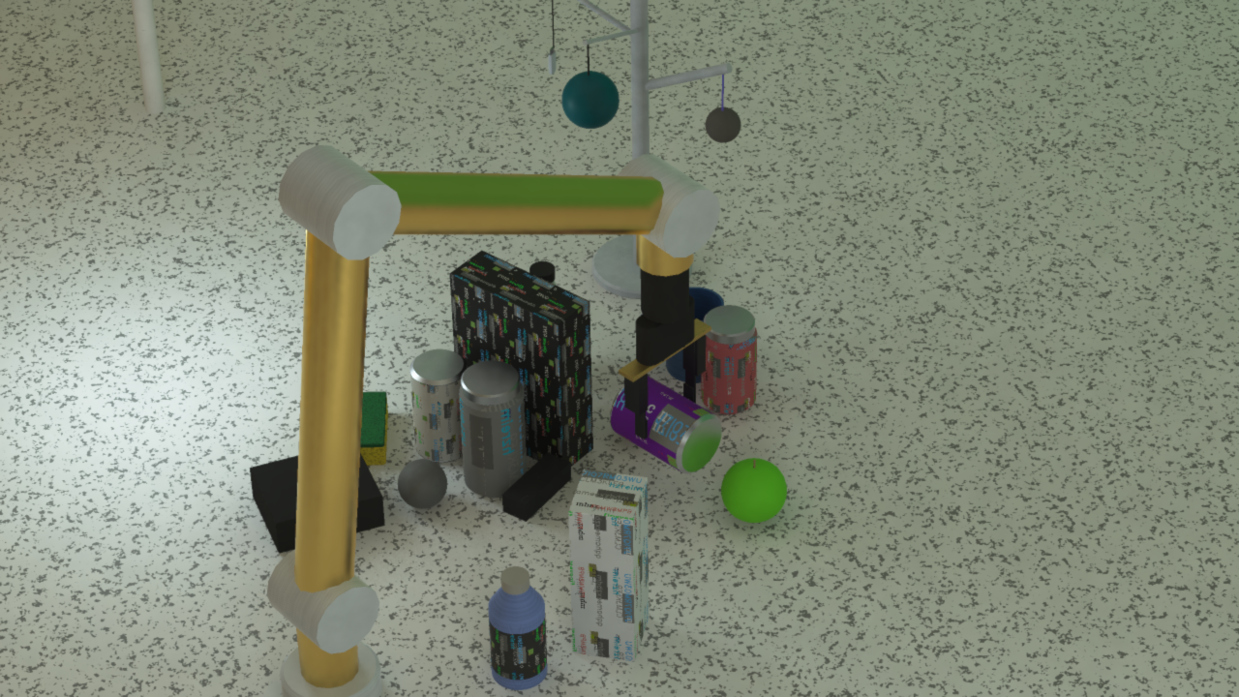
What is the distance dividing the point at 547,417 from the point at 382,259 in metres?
0.468

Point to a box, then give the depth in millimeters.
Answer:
[532, 345], 3510 millimeters

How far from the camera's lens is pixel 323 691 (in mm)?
3271

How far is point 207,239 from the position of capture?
156.23 inches

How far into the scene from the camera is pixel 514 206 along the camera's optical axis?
310.2 cm

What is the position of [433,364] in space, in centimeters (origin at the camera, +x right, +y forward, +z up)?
(-21.3, 356.4, -1.8)

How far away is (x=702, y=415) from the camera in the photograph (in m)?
3.446

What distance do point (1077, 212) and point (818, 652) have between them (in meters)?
0.889

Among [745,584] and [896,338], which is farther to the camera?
[896,338]

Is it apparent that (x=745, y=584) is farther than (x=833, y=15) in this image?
No

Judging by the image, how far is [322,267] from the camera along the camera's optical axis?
298.2 cm

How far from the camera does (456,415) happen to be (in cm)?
357.5

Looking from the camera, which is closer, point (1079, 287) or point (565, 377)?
point (565, 377)

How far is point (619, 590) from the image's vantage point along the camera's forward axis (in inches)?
129.49

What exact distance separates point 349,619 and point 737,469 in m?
0.520

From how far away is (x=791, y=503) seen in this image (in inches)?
139.77

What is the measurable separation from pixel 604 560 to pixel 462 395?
12.93 inches

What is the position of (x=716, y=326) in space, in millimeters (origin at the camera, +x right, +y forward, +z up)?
(113, 3613, 25)
